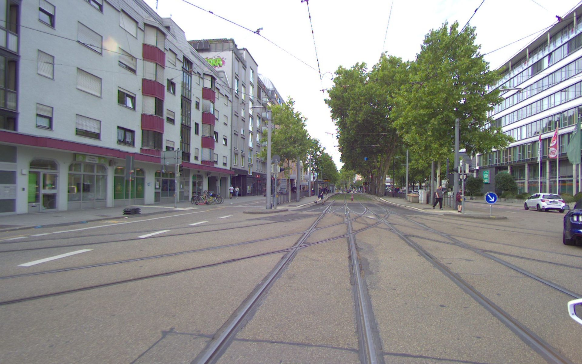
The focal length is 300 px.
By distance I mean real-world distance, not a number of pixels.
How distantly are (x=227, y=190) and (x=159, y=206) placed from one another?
76.4ft

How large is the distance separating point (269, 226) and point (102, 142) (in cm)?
1628

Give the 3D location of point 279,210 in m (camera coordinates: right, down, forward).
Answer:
(-0.79, 1.52, 17.74)

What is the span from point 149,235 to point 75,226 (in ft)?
12.1

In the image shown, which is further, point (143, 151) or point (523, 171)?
point (523, 171)

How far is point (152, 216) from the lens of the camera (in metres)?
14.3

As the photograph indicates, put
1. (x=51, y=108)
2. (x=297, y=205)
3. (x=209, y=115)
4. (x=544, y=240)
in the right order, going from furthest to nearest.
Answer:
1. (x=209, y=115)
2. (x=297, y=205)
3. (x=51, y=108)
4. (x=544, y=240)

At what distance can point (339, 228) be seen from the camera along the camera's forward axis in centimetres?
1064

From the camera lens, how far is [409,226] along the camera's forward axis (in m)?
11.5

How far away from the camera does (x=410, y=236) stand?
9131 mm

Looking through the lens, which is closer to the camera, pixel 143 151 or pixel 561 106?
pixel 143 151

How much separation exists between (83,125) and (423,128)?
25.3 m

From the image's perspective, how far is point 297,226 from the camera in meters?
10.9

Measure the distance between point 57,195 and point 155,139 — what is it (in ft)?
31.2

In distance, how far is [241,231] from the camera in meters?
9.39

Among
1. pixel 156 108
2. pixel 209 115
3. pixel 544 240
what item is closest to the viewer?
pixel 544 240

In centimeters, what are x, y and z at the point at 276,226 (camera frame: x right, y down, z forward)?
(-59, 145, 1058)

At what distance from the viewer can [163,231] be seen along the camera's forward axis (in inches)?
361

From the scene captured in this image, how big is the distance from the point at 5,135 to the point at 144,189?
38.2ft

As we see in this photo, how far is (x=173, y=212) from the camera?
16381mm

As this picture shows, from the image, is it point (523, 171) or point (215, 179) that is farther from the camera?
point (523, 171)

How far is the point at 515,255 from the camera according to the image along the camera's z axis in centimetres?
670

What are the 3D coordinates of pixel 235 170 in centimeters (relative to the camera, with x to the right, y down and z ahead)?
(-908, -199, 4705)
